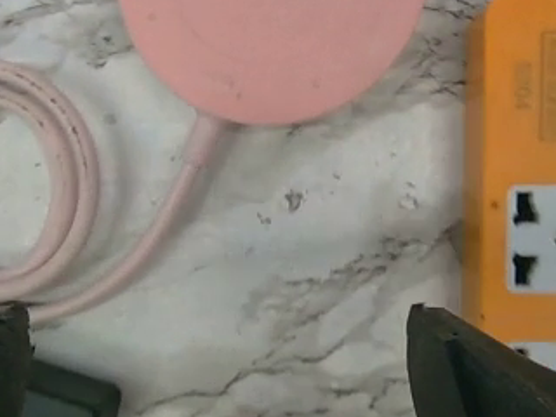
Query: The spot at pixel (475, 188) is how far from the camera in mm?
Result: Estimated at 228 mm.
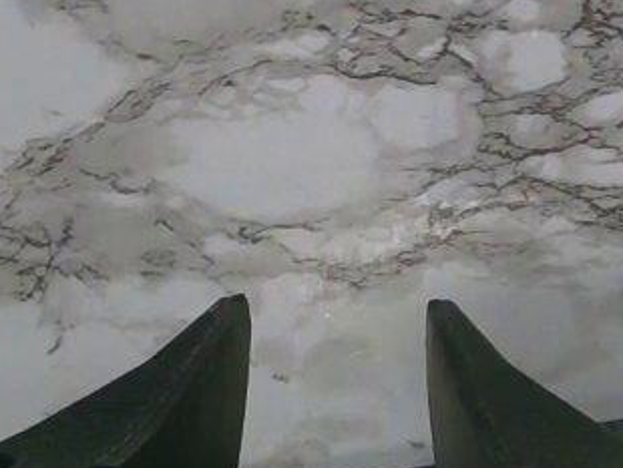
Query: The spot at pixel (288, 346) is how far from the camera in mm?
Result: Estimated at 290 mm.
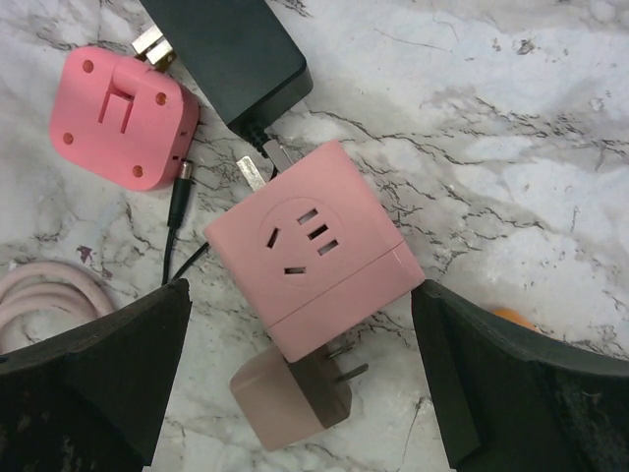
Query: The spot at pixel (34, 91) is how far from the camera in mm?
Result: Estimated at 206 mm.
